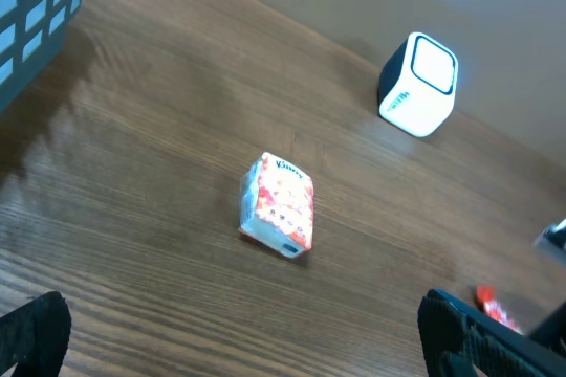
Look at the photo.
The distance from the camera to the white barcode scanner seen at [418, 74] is 44.9cm.
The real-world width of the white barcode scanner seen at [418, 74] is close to 11.4cm.
